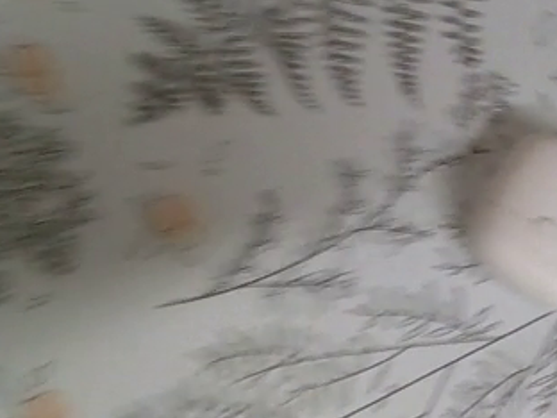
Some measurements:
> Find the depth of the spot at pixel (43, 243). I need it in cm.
19.8 centimeters
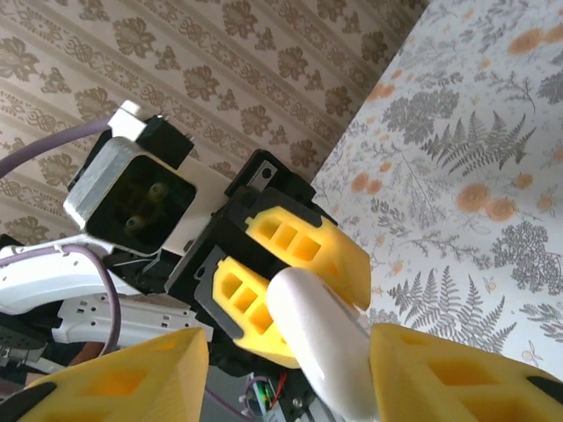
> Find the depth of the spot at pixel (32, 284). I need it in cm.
34.9 centimeters
